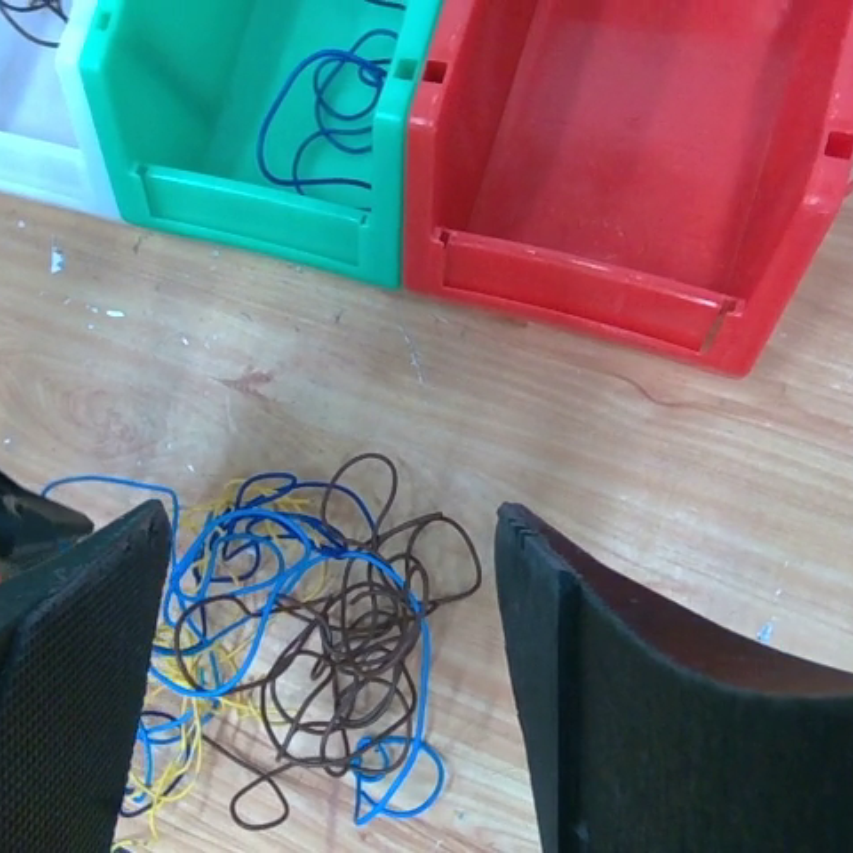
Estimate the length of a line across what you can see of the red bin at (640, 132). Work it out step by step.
Physical span ≈ 12.0 cm
Opposite edges: (413, 113), (846, 193)
Apparent span = √((846 − 413)² + (193 − 113)²) = 440 px
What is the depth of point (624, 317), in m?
0.250
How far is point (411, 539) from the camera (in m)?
0.299
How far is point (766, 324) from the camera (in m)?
0.229
